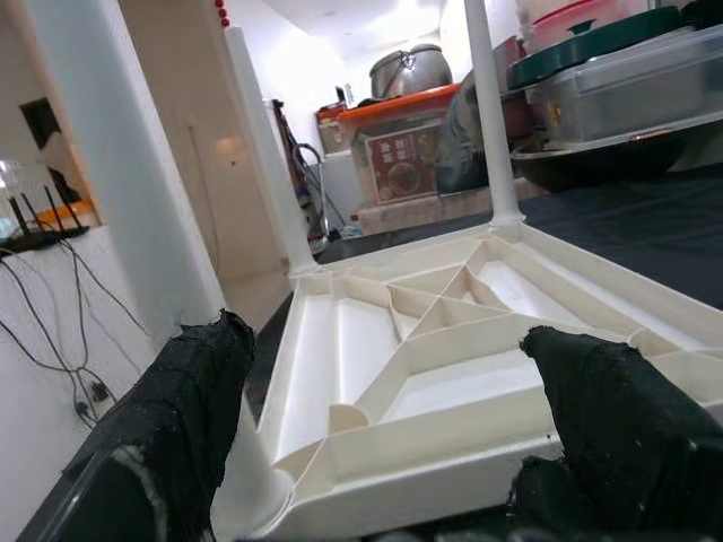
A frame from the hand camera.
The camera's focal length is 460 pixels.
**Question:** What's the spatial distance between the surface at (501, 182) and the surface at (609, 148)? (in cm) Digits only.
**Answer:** 29.2

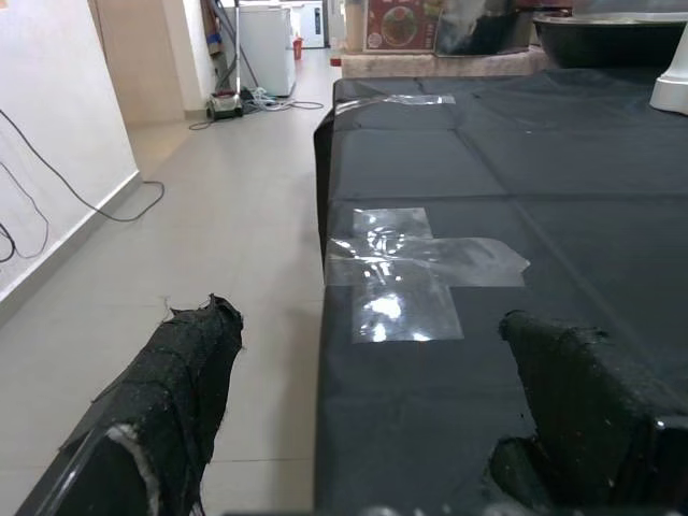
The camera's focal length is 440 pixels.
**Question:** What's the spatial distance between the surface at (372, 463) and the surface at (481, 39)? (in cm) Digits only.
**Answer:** 119.6

